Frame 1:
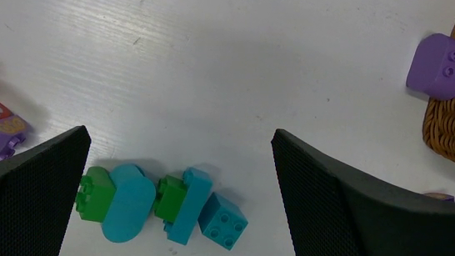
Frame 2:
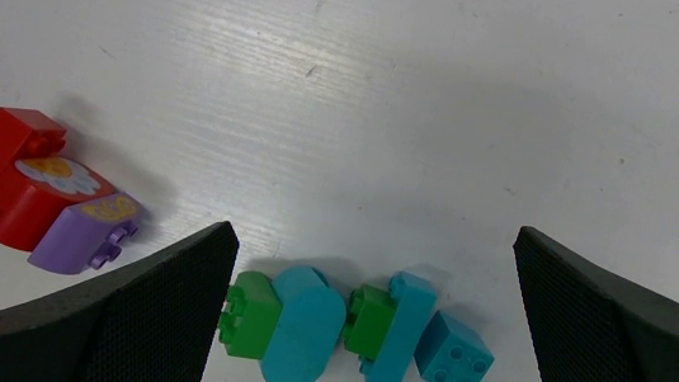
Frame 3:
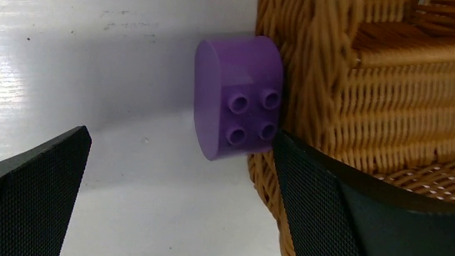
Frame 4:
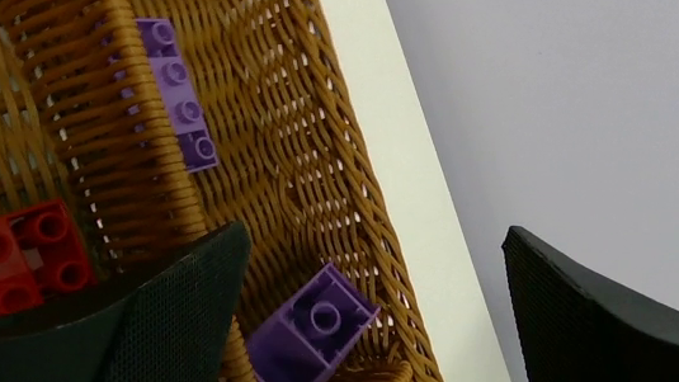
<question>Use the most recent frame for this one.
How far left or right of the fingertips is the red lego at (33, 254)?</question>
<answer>10.1 cm left</answer>
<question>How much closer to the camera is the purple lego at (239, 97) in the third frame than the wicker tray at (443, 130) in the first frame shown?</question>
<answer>18.9 cm</answer>
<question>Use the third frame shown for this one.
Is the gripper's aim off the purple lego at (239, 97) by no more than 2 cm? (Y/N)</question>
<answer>N</answer>
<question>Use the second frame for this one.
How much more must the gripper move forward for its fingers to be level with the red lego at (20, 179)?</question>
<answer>6.1 cm</answer>
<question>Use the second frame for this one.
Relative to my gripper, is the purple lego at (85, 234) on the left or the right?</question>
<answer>left</answer>
